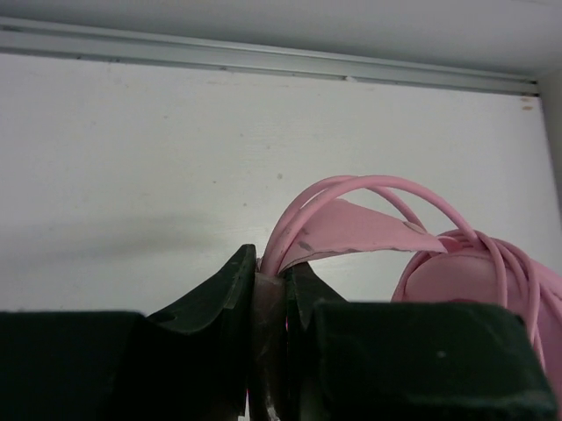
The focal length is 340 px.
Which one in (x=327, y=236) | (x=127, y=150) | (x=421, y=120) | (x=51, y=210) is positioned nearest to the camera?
(x=327, y=236)

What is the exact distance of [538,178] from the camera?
718mm

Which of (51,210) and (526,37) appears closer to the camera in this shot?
(51,210)

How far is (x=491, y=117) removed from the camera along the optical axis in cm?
69.1

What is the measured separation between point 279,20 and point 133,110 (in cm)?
25.8

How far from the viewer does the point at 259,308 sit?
0.115 m

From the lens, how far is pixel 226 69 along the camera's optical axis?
521mm

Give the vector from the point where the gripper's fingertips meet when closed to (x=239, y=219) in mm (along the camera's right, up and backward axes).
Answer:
(-57, 10, -338)

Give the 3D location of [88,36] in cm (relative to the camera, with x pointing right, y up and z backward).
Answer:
(-26.5, 24.3, -46.0)

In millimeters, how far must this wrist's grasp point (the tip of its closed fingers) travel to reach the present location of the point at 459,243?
116

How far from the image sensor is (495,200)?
2.182 ft

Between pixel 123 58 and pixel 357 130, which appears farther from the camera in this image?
pixel 357 130

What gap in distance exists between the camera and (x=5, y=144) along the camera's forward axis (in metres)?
0.402

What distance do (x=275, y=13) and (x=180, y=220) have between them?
13.14 inches

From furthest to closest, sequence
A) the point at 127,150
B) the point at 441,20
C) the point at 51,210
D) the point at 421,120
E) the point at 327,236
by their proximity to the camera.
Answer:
the point at 421,120 → the point at 441,20 → the point at 127,150 → the point at 51,210 → the point at 327,236

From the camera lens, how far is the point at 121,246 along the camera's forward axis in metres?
0.432

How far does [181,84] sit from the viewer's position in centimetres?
48.2

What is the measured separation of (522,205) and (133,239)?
727mm

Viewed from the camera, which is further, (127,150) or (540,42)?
(540,42)

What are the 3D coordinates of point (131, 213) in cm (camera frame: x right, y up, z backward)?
(-19.6, 0.2, -44.0)

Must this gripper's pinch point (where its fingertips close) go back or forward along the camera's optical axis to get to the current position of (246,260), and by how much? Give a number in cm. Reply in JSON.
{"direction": "back", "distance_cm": 2.7}

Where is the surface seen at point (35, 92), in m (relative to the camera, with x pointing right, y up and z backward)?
(-0.306, 0.152, -0.419)

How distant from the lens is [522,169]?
0.703 meters

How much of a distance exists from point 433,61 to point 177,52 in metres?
0.494

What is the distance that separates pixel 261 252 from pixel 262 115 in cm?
20.6

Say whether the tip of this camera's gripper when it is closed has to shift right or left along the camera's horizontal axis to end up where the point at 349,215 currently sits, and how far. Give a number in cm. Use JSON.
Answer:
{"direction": "right", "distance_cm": 3.3}

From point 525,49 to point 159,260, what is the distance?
781 millimetres
